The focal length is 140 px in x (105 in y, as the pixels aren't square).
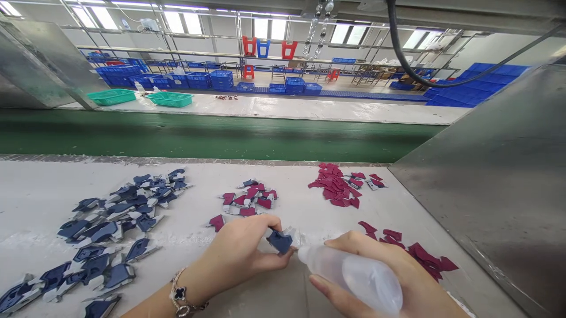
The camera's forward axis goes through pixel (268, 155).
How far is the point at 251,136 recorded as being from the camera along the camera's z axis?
0.596m

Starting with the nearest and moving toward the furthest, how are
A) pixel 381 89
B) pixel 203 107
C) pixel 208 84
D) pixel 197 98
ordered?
pixel 203 107 → pixel 197 98 → pixel 208 84 → pixel 381 89

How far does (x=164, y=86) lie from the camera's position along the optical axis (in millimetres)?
3365

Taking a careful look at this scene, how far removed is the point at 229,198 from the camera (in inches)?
13.13

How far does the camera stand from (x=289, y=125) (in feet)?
2.317

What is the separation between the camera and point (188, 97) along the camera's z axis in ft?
2.649

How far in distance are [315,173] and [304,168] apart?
1.54 inches

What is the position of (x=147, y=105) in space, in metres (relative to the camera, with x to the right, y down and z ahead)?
(-0.705, -0.389, 0.805)

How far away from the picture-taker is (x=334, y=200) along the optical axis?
0.357 meters

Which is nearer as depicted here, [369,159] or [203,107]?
[369,159]

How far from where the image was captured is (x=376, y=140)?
63.6 centimetres

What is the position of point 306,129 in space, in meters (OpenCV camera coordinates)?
(0.185, -0.164, 0.669)

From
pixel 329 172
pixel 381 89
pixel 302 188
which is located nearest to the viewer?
pixel 302 188

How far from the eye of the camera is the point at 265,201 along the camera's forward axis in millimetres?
324

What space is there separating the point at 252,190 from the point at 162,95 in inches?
39.19

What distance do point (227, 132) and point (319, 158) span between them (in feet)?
1.358

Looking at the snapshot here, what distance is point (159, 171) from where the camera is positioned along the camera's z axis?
40.3 cm

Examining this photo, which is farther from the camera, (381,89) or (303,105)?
(381,89)

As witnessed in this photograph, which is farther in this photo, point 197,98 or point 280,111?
point 197,98

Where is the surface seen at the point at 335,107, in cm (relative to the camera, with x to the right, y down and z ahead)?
(46.3, -43.9, 95.4)

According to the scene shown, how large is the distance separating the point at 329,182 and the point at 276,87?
3.990 m

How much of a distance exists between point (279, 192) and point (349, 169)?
25.9cm

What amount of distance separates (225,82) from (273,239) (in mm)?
3802
